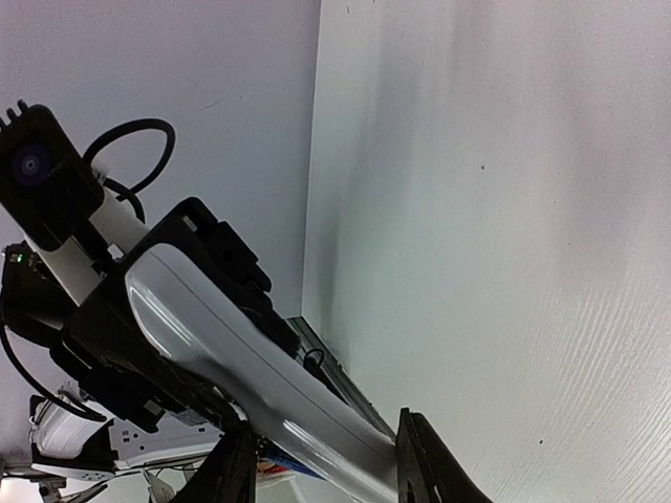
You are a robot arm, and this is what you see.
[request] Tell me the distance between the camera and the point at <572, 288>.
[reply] 20.0cm.
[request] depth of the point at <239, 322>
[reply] 8.3cm.
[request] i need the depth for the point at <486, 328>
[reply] 27.3cm.
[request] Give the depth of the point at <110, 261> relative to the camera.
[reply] 14.0cm.
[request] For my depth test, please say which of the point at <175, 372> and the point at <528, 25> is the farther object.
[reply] The point at <528, 25>.
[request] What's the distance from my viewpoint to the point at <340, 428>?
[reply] 8.6cm.
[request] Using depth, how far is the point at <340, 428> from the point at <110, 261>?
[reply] 12.1cm.
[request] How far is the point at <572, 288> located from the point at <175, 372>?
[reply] 23.2cm.
